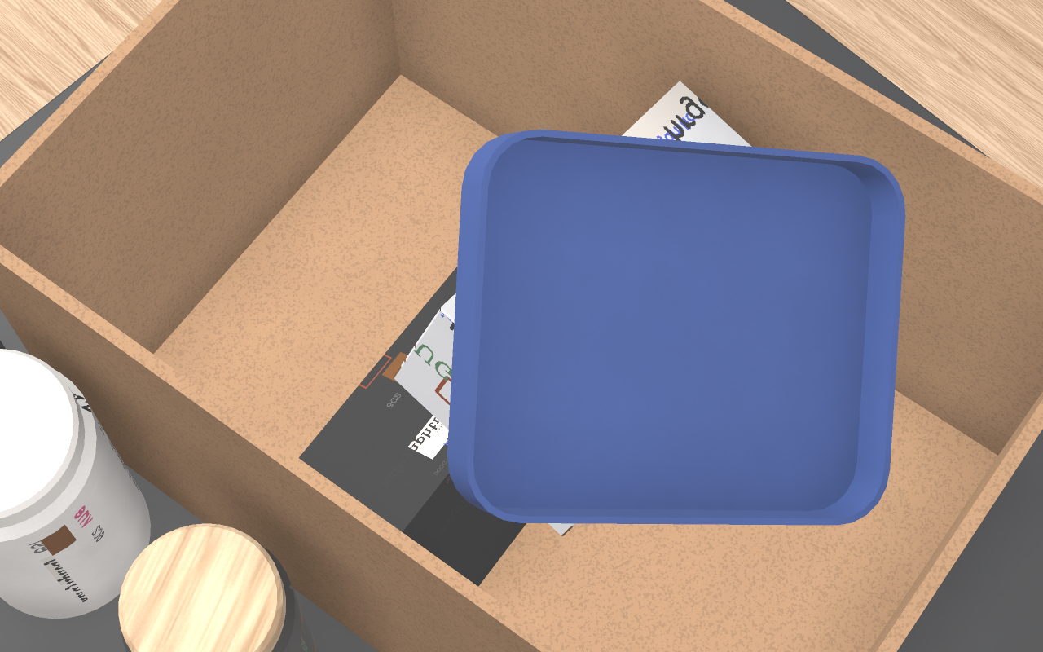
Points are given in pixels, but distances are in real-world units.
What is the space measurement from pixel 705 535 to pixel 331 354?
0.677 feet

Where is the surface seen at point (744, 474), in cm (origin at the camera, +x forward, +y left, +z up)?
(69.8, -8.6, -5.8)

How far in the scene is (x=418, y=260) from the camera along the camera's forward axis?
0.93 m

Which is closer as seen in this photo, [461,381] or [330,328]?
[461,381]

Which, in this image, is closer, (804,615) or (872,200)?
(872,200)

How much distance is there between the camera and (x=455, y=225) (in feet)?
3.06

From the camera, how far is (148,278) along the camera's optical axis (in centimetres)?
85.2

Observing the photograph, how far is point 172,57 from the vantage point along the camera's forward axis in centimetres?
75.3

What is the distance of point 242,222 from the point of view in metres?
0.91

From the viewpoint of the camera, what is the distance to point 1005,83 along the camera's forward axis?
1965mm

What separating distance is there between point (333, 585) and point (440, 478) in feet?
0.21

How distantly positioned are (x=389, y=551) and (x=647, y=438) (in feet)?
0.35

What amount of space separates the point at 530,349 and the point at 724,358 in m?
0.08

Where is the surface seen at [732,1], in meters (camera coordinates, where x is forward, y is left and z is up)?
(0.993, -0.116, 0.179)

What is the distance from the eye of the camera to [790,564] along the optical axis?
85.9 cm

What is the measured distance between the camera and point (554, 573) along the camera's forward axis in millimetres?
858

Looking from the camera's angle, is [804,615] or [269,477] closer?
[269,477]
